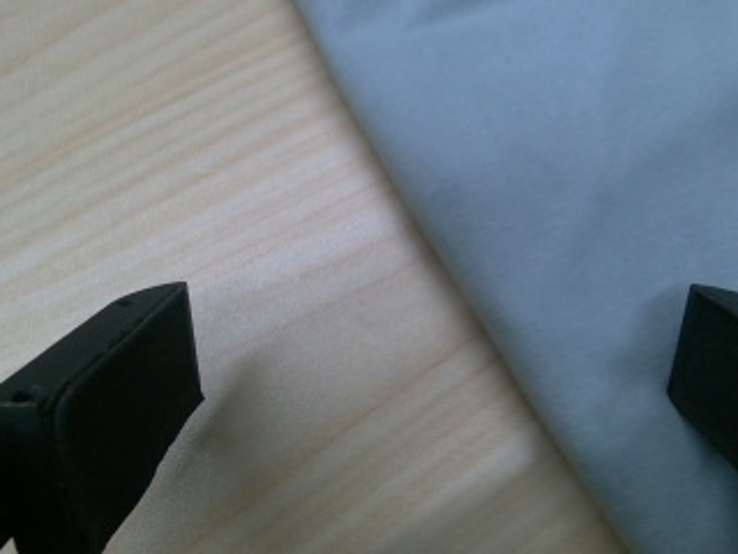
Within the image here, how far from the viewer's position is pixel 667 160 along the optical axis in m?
0.104

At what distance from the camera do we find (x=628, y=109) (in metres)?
0.109

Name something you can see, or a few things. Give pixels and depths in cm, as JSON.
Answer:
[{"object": "cloth", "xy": [639, 174], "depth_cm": 10.3}, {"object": "table", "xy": [132, 151], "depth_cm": 12.8}]

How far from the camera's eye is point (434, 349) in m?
0.104

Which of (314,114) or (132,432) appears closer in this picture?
(132,432)

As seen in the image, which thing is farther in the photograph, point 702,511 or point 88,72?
point 88,72

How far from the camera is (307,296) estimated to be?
0.111m

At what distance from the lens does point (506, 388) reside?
100 mm

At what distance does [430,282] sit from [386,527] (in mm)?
50

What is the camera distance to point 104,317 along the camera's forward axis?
0.246ft

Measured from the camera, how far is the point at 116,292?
11.4 cm

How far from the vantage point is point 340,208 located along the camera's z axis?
0.119 metres

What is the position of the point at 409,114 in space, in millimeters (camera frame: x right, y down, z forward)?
(10, -41, 124)

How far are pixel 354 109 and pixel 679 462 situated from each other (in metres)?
0.104

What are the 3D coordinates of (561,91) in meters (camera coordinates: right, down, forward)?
(0.044, -0.042, 0.113)

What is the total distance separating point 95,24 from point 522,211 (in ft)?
0.435

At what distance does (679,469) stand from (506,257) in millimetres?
47

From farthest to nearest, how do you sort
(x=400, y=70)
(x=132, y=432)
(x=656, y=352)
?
(x=400, y=70) > (x=656, y=352) > (x=132, y=432)
